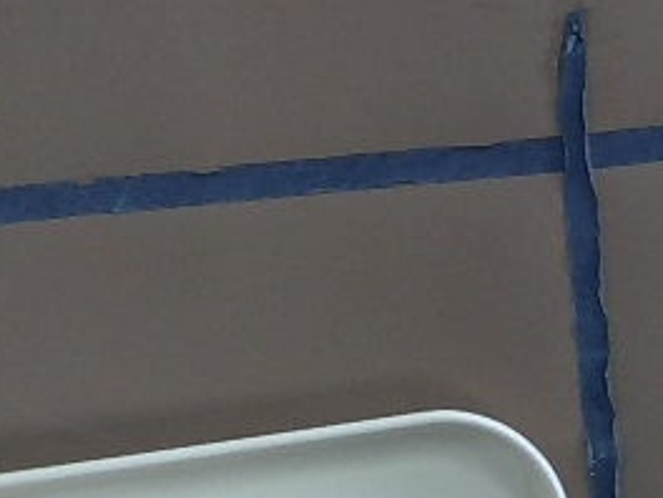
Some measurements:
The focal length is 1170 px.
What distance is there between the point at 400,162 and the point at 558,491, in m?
0.099

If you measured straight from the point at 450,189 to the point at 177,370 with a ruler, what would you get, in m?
0.089

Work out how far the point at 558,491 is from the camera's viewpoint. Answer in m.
0.307

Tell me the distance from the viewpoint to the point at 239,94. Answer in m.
0.325

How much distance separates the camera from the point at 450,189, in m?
0.320

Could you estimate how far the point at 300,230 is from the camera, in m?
0.325

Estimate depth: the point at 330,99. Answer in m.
0.323

